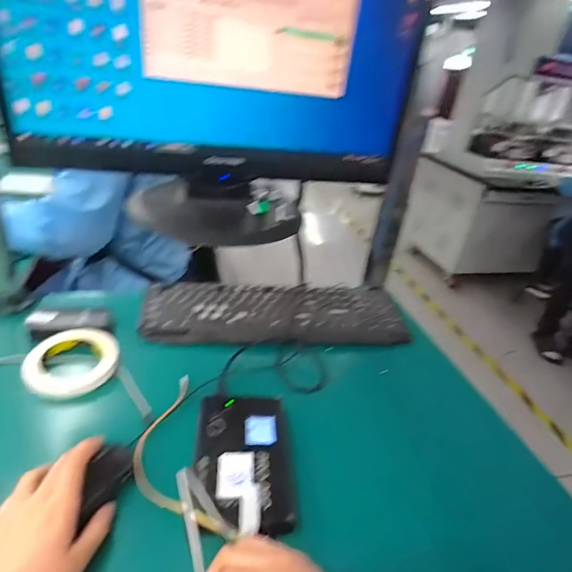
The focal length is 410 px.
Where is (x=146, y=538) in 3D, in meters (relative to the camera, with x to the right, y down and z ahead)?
(-0.125, 0.226, 0.364)

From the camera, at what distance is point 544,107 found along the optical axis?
2.351 meters

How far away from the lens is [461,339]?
196.5 centimetres

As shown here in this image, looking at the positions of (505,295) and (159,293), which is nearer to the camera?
(159,293)

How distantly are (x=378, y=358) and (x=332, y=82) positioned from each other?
0.402m

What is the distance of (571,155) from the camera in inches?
82.23

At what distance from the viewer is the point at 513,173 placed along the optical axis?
6.952ft

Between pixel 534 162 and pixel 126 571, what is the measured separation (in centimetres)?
282.7

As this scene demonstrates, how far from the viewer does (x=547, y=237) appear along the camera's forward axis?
6.734ft

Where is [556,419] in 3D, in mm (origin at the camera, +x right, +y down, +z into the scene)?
(1183, 583, 1780)

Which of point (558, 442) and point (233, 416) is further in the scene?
point (558, 442)

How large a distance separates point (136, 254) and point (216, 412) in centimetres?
66.2

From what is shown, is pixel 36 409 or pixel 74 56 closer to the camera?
pixel 74 56

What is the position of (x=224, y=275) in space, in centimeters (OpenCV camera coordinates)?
(-29.9, -5.2, 199.6)

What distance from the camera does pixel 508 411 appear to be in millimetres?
1750

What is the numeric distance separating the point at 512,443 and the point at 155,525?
41.3cm

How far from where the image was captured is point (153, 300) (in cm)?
65.3

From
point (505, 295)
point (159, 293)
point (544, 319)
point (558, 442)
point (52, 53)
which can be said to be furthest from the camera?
point (505, 295)

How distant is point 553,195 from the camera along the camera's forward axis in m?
2.019

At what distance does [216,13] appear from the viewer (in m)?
0.459

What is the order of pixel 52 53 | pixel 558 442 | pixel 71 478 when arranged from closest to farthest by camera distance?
pixel 71 478 → pixel 52 53 → pixel 558 442

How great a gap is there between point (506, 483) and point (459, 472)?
0.051 meters

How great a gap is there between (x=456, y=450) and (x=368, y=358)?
18.3 centimetres
